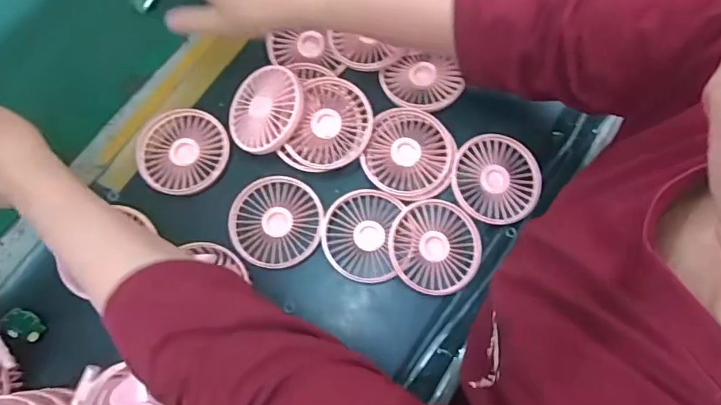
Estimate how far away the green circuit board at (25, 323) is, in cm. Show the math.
Edges: (0, 319), (46, 332)
Physical span ~ 4.4 cm
Apparent span = sqrt((46 - 0)**2 + (332 - 319)**2) = 48 px
Focal length ~ 480 px
Distance = focal length * physical span / apparent span = 480 * 4.4 / 48 = 44.0 cm
